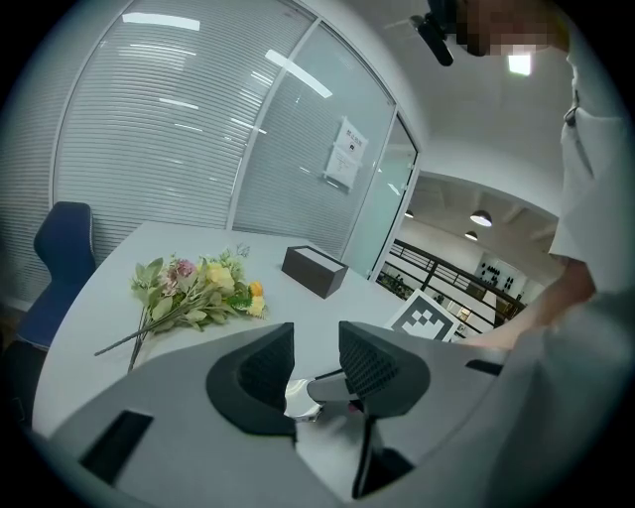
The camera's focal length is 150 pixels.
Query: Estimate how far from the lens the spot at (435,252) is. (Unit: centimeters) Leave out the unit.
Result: 429.1
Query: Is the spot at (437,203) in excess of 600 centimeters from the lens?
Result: No.
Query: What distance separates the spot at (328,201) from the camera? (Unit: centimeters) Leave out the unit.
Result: 114.7
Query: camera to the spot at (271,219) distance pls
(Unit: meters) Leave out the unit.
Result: 0.926
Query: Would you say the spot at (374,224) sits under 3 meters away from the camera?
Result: Yes.
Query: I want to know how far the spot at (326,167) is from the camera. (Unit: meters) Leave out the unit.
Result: 0.992
